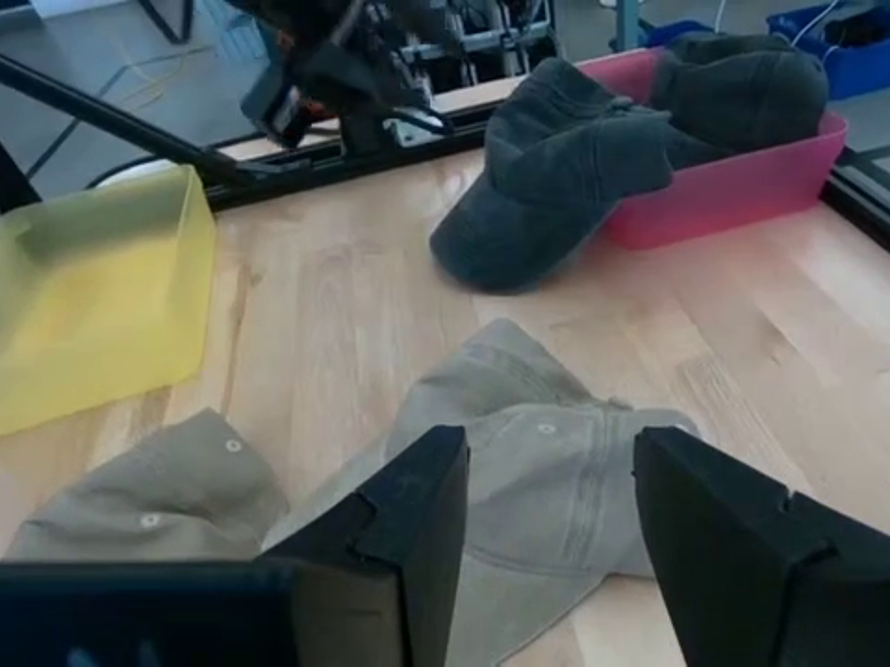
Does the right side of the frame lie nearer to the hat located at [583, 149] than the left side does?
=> yes
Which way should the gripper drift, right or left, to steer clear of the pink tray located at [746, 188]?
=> left
